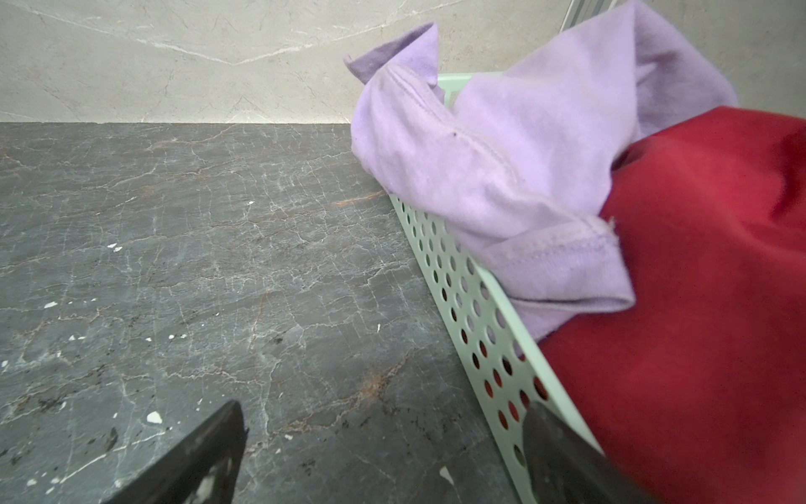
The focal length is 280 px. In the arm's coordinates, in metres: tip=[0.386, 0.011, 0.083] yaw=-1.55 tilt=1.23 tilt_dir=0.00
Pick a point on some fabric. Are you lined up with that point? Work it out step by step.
Fabric: at (681, 375)
Spot straight below the gripper: (375, 461)
Error right in the image ≈ 0.076 m
Error up in the image ≈ -0.001 m
Image right, in the arm's axes = (cos(yaw), sin(yaw)) = (cos(-1.55), sin(-1.55)) = (0.021, -1.000)
Image up, in the arm's axes = (-sin(yaw), cos(yaw)) = (1.000, 0.021)
Move = error right × image right + error up × image up = 0.076 × (0.021, -1.000) + (-0.001) × (1.000, 0.021) = (0.001, -0.076) m
New position = tip + move = (0.386, 0.011) + (0.001, -0.076) = (0.387, -0.065) m
Length of the move = √(0.001² + (-0.076)²) = 0.076 m
Lined up (within 0.02 m)? 0.076 ≥ 0.02, so no
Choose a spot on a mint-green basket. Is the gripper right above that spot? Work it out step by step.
Mint-green basket: at (488, 333)
Spot straight below the gripper: (375, 461)
Error right in the image ≈ 0.055 m
Error up in the image ≈ 0.042 m
Image right, in the arm's axes = (cos(yaw), sin(yaw)) = (cos(-1.55), sin(-1.55)) = (0.021, -1.000)
Image up, in the arm's axes = (-sin(yaw), cos(yaw)) = (1.000, 0.021)
Move = error right × image right + error up × image up = 0.055 × (0.021, -1.000) + 0.042 × (1.000, 0.021) = (0.043, -0.054) m
New position = tip + move = (0.386, 0.011) + (0.043, -0.054) = (0.429, -0.043) m
Length of the move = √(0.043² + (-0.054)²) = 0.069 m
Lined up (within 0.02 m)? 0.069 ≥ 0.02, so no
